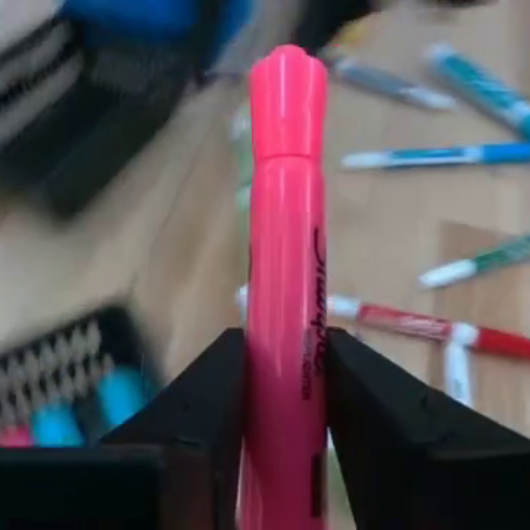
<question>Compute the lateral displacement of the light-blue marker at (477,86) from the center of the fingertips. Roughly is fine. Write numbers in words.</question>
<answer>right by one hundred sixty millimetres</answer>
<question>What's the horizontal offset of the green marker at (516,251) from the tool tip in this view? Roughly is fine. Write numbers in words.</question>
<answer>right by one hundred forty-six millimetres</answer>
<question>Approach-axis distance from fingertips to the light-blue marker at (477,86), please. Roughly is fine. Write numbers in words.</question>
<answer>two hundred seventy-five millimetres</answer>
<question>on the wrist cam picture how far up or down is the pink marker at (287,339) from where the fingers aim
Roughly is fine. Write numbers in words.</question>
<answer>up by eleven millimetres</answer>
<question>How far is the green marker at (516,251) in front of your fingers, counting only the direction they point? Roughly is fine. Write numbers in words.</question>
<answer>one hundred sixty-three millimetres</answer>
